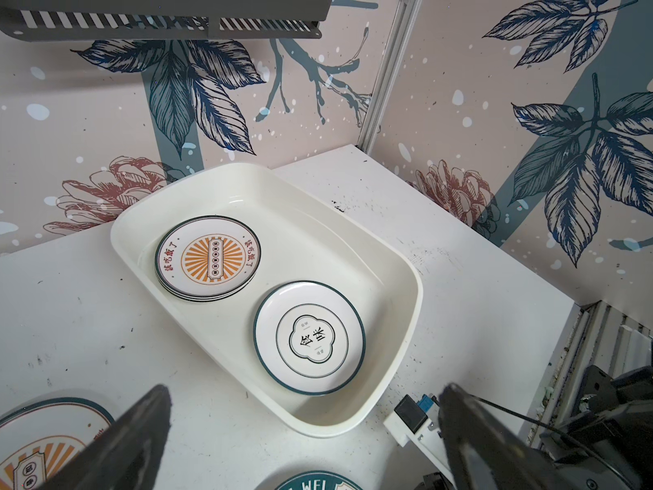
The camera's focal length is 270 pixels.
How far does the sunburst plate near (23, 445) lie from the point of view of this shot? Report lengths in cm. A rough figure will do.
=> 29 cm
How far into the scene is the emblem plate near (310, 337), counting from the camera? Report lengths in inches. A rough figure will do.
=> 18 in
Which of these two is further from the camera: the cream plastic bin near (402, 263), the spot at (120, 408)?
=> the cream plastic bin near (402, 263)
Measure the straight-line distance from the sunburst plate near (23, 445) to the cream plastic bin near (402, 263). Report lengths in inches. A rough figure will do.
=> 22 in
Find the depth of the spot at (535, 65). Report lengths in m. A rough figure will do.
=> 0.60 m
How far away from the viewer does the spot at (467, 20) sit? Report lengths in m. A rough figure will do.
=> 0.65 m
